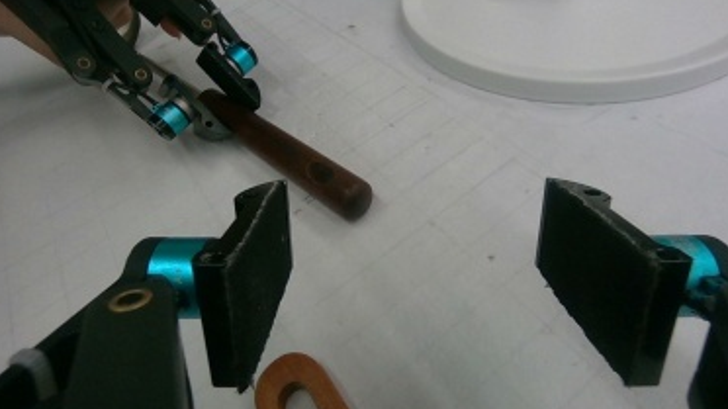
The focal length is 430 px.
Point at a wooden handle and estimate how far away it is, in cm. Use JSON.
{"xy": [318, 175], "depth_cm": 18.6}
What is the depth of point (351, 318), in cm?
15.5
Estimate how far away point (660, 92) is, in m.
0.194
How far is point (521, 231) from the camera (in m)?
0.165
